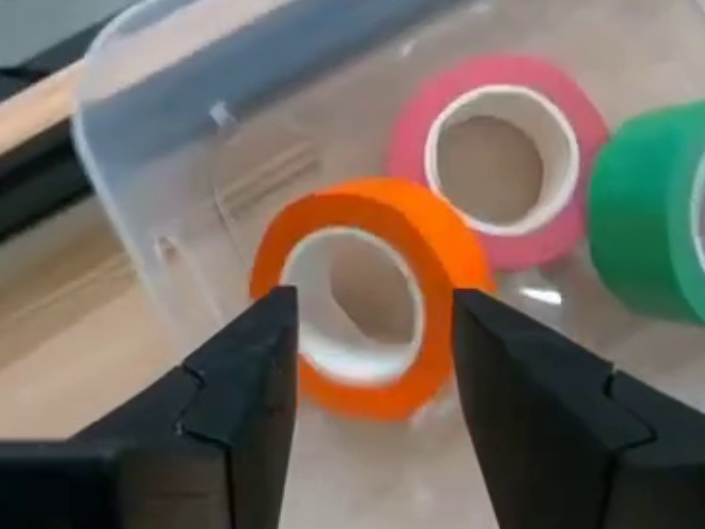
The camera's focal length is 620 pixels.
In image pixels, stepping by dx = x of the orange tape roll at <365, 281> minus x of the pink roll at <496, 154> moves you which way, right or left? Left.
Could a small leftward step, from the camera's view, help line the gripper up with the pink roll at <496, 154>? No.
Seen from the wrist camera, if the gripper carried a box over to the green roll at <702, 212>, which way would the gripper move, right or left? Right.
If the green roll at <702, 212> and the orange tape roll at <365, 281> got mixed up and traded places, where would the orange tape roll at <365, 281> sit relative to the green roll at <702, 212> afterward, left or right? Right.
